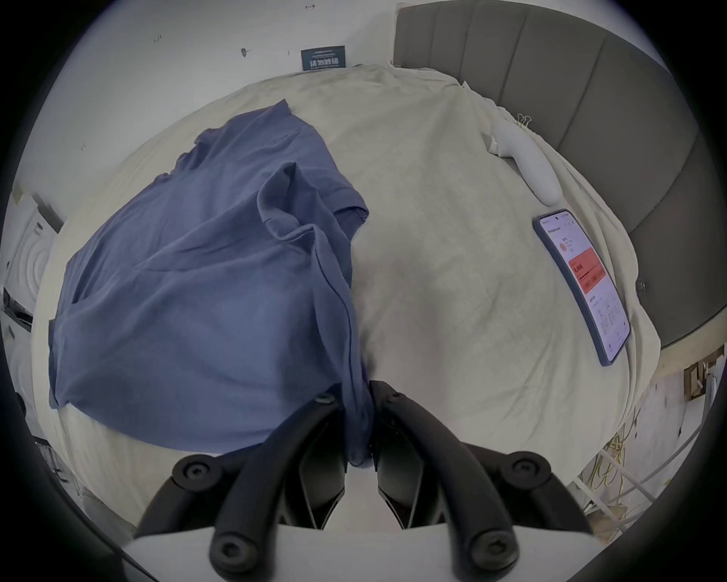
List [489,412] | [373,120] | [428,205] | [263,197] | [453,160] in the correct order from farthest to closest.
[373,120] > [453,160] > [428,205] > [263,197] > [489,412]

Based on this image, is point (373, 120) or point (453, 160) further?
point (373, 120)

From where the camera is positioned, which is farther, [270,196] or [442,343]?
[270,196]

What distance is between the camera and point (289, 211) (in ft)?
0.51

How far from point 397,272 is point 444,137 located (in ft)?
0.67

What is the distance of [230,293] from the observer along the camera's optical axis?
14.1 cm

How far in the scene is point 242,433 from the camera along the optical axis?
0.377 feet

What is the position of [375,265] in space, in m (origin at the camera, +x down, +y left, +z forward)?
(-0.018, -0.008, 0.143)

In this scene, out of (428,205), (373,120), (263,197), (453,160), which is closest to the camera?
(263,197)

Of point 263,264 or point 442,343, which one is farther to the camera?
point 263,264

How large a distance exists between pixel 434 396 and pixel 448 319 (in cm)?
4.9

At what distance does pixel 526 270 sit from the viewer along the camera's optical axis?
0.14 m

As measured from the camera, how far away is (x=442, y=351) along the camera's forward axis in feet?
0.40

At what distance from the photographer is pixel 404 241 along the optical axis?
0.15 m

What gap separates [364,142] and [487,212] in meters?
0.15

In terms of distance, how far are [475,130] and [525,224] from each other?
0.18 meters

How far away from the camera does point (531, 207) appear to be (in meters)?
0.17

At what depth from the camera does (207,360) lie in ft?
0.42

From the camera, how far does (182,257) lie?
0.468 ft

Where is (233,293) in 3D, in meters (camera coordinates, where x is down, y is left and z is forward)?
(0.001, 0.096, 0.141)

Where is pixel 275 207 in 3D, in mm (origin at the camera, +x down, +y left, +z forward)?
(-65, 68, 149)

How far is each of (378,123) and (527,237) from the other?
217 mm
